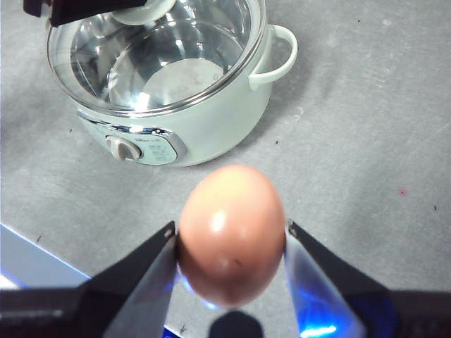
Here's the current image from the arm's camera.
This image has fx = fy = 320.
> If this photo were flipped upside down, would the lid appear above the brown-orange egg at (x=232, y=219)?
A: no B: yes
A
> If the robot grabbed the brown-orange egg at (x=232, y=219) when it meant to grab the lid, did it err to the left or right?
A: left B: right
B
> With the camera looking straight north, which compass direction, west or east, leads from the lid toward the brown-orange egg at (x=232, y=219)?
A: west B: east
B
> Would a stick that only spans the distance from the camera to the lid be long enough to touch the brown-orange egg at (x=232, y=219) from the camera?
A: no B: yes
B
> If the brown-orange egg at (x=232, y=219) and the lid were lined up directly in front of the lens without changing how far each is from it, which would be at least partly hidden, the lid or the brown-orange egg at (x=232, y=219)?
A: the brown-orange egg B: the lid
B
